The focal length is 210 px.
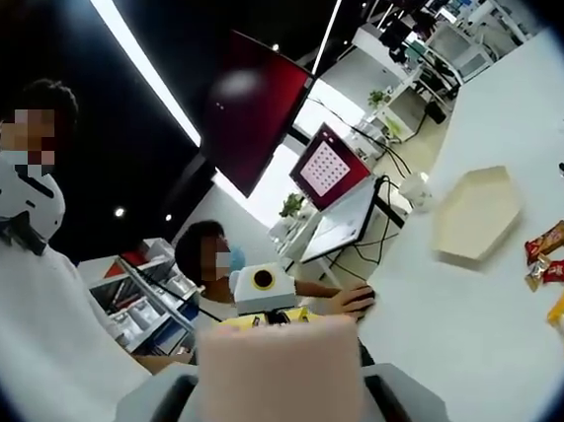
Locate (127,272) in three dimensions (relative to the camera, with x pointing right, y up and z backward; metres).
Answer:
(-1.444, -0.561, -1.499)

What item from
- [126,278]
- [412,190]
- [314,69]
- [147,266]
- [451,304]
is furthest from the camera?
[314,69]

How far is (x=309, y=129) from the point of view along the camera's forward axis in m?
4.688

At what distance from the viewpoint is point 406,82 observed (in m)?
2.582

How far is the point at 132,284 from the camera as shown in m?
1.630

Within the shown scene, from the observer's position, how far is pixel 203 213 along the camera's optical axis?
4.353m

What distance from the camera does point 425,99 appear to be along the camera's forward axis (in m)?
3.123

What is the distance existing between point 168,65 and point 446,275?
2.842m

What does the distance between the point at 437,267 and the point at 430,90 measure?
356.0 centimetres

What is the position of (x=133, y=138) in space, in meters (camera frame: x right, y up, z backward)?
(-1.910, 0.962, -2.084)

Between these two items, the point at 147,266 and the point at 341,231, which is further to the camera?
the point at 147,266

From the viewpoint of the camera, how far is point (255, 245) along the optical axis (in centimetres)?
431.3

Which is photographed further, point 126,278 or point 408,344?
point 126,278

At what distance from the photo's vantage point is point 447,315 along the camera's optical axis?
0.667 feet

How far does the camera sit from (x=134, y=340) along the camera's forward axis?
3.242ft

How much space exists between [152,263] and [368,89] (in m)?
6.041

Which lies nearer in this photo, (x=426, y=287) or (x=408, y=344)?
(x=408, y=344)

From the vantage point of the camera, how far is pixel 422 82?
2.317 meters

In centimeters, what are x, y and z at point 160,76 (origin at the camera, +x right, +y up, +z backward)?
(-103.2, 116.7, -128.2)

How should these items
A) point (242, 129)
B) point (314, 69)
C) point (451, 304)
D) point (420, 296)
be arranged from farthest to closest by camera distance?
point (314, 69) > point (242, 129) > point (420, 296) > point (451, 304)

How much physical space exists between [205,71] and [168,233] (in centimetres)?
341.0

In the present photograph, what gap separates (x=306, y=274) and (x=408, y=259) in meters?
2.677

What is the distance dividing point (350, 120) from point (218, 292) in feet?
16.756
